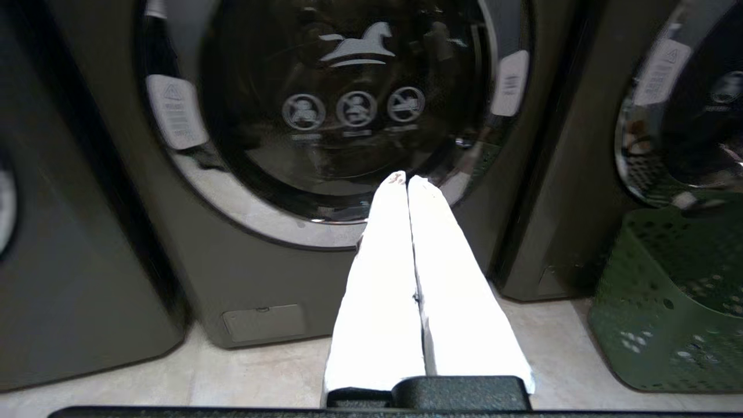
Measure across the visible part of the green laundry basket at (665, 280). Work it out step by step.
Actual span ≈ 36.1 cm
Endpoints: (665, 208), (665, 391)
Span in the image = 391 - 208 = 183 px
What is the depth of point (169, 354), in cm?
83.6
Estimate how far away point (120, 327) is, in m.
0.733
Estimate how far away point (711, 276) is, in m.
0.891
